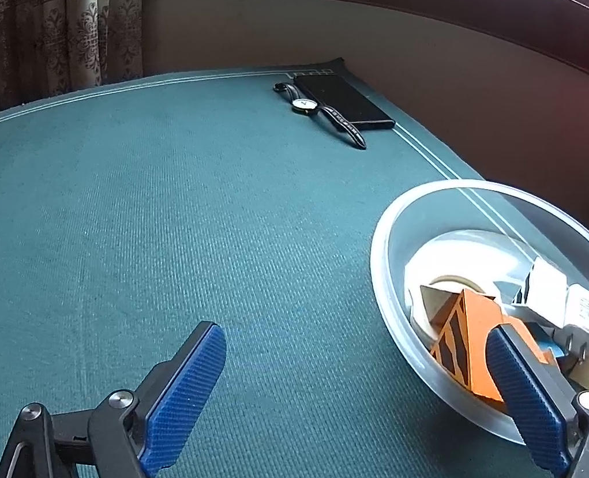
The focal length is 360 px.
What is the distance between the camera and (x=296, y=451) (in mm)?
151

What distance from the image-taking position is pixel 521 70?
1.463ft

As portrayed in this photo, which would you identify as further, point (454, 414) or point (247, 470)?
point (454, 414)

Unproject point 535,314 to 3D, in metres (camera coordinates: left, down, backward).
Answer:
(-0.143, 0.048, -0.176)

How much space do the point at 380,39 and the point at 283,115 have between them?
0.262 meters

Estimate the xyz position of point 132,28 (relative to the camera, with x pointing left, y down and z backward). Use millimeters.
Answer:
(360, -429, -596)

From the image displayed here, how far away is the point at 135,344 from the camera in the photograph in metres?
0.185

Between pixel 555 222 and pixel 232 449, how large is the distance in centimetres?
31.0

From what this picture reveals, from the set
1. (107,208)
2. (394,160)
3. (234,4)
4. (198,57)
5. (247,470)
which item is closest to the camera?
(247,470)

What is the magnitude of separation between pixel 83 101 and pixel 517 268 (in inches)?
21.82

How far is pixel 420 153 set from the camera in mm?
365

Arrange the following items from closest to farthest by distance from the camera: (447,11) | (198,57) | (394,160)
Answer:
(394,160) → (447,11) → (198,57)

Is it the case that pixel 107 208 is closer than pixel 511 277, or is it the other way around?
pixel 511 277

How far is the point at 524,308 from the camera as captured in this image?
18.0cm

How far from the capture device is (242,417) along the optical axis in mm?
162

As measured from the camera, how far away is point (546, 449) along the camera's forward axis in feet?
0.182

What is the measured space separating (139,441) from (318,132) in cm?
35.8

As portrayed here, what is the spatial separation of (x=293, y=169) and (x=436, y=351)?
0.214 meters

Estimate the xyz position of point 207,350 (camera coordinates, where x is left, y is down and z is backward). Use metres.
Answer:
(0.027, 0.033, -0.101)

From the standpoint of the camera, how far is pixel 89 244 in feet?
0.777

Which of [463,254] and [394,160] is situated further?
[394,160]

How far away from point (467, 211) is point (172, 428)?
285 mm

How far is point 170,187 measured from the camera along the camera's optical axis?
0.290m
